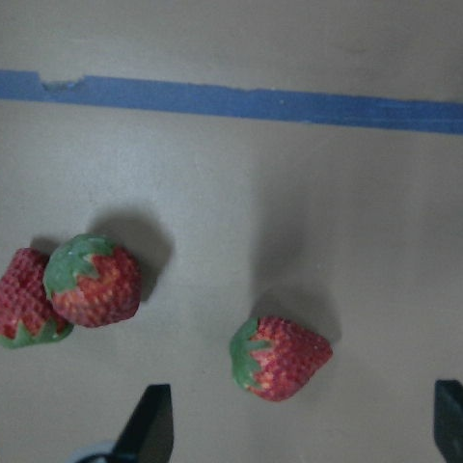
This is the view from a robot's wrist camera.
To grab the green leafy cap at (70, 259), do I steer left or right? left
